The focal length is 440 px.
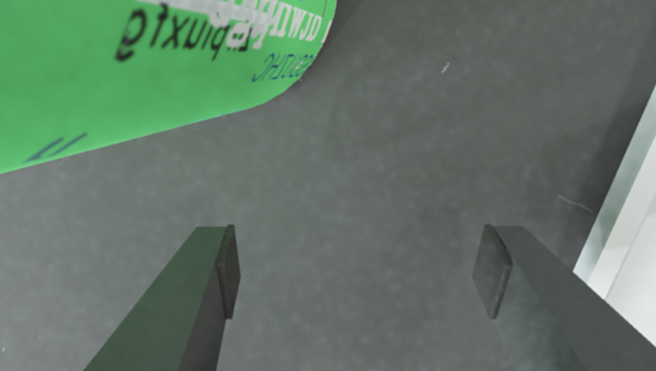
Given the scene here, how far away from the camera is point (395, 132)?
0.422 ft

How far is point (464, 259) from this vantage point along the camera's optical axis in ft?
0.440

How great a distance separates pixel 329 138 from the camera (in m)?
0.133

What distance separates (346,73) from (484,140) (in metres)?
0.043

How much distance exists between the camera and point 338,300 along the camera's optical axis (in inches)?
5.81

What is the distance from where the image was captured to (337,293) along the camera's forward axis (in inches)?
5.79

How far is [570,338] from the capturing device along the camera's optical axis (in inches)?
3.02

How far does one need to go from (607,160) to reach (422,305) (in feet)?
0.218

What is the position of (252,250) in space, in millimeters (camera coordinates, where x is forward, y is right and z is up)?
(150, -26, -22)

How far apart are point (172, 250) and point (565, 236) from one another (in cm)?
12.7

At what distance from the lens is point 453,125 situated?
124 millimetres

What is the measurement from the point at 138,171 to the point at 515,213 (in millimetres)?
123

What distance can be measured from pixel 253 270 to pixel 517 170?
9.0 cm

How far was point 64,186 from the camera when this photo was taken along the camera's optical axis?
16.1 cm

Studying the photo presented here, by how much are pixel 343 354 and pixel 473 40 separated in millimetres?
108

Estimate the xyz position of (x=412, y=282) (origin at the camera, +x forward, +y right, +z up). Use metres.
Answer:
(0.140, 0.027, -0.031)

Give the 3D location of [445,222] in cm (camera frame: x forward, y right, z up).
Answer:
(13.2, 3.5, -1.1)

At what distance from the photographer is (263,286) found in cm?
15.3
